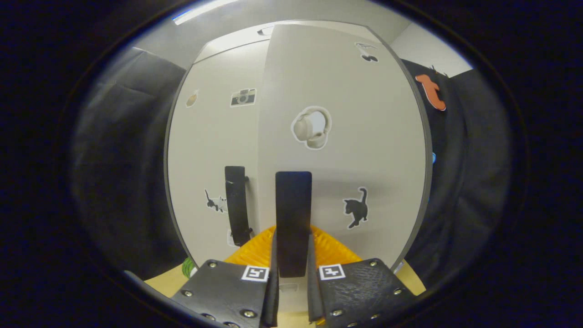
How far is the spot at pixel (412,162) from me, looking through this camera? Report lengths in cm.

14.0

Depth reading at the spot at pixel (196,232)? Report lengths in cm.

19.6

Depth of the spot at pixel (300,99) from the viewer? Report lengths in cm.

15.2

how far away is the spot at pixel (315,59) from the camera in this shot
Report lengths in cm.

14.7

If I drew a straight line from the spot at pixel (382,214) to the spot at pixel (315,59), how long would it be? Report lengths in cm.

24.9

